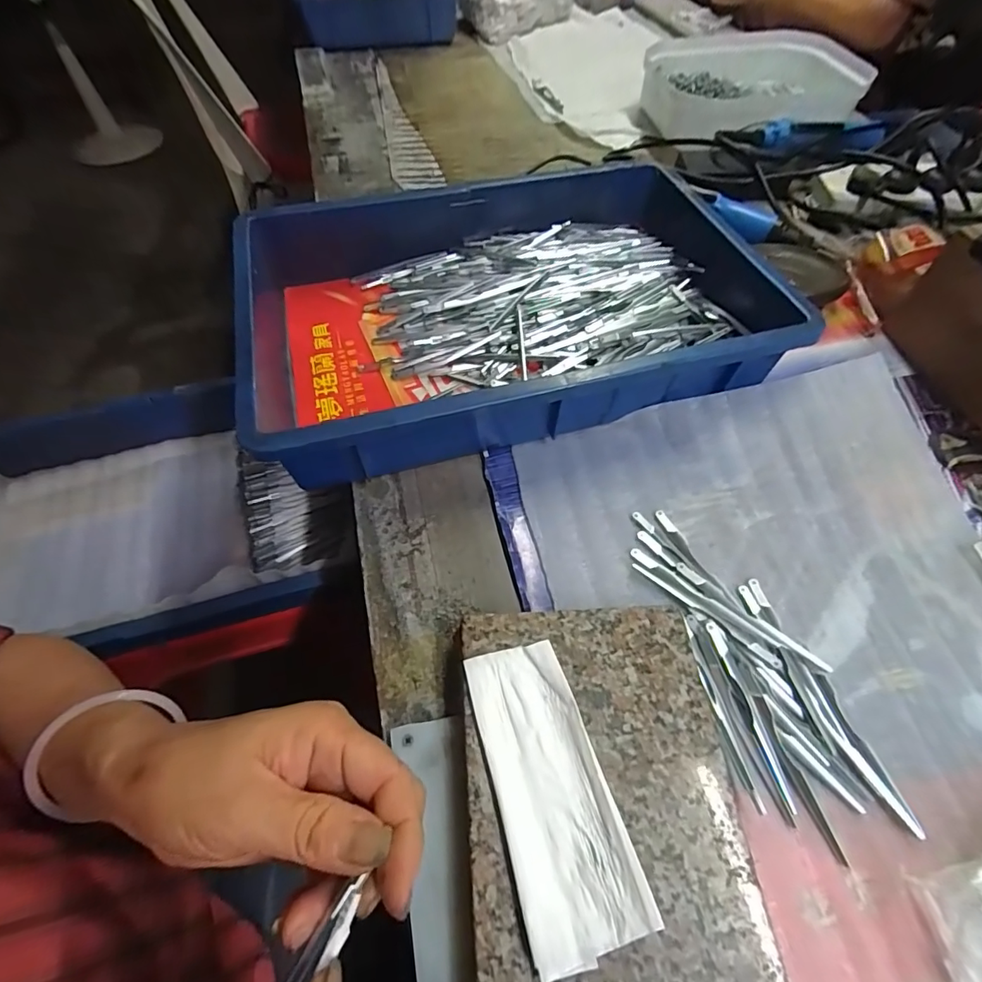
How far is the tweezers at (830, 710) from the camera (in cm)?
29.3
